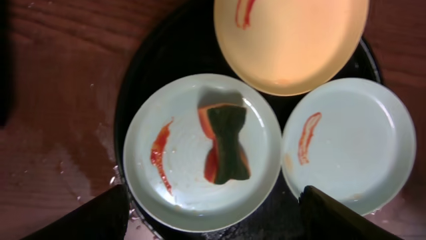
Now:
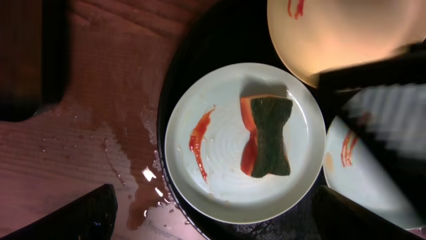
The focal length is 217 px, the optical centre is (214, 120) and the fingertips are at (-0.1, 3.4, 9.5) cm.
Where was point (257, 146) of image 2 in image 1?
[218, 154]
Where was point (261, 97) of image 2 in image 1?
[217, 106]
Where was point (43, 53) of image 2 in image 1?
out of view
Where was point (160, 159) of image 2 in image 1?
[121, 176]
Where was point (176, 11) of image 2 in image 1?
[126, 26]
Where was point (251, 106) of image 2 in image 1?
[208, 116]
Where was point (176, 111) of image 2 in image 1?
[133, 126]
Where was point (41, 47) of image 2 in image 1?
out of view
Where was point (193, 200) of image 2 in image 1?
[159, 214]
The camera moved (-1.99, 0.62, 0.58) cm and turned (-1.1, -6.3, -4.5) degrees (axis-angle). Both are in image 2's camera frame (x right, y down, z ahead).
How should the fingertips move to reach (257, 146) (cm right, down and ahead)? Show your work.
In image 1: (218, 154)
Lens distortion: small
With the camera's turn undone = (218, 154) rotated by (1.1, 6.3, 4.5) degrees = (239, 151)
Disparity in x = 239 - 257 = -18 px
Pixels from centre = 239 - 214 = 25 px
Depth = (focal length * move right - pixels from centre * move ahead) / disparity = (217 * (-1.99) - 25 * 0.58) / (-18) = (-431.83 - 14.5) / (-18) = -446.33 / (-18) = 24.8 cm
Right of the camera = (x - centre x) * depth / focal length = (257 - 214) * 24.8 / 217 = 4.9 cm
Down from the camera = (y - centre y) * depth / focal length = (146 - 120) * 24.8 / 217 = 3.0 cm
From the fingertips = (right, down, depth) - fingertips = (4.9, 3.0, 24.8) - (-0.1, 3.4, 9.5) = (5.0, -0.4, 15.3) cm
Between the fingers? no
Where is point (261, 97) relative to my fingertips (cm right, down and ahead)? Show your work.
In image 1: (217, 106)
Lens distortion: small
With the camera's turn undone = (217, 106) rotated by (1.1, 6.3, 4.5) degrees = (242, 103)
Disparity in x = 242 - 261 = -19 px
Pixels from centre = 242 - 214 = 28 px
Depth = (focal length * move right - pixels from centre * move ahead) / disparity = (217 * (-1.99) - 28 * 0.58) / (-19) = (-431.83 - 16.24) / (-19) = -448.07 / (-19) = 23.6 cm
Right of the camera = (x - centre x) * depth / focal length = (261 - 214) * 23.6 / 217 = 5.1 cm
Down from the camera = (y - centre y) * depth / focal length = (97 - 120) * 23.6 / 217 = -2.5 cm
From the fingertips = (right, down, depth) - fingertips = (5.1, -2.5, 23.6) - (-0.1, 3.4, 9.5) = (5.2, -5.9, 14.1) cm
Between the fingers? no
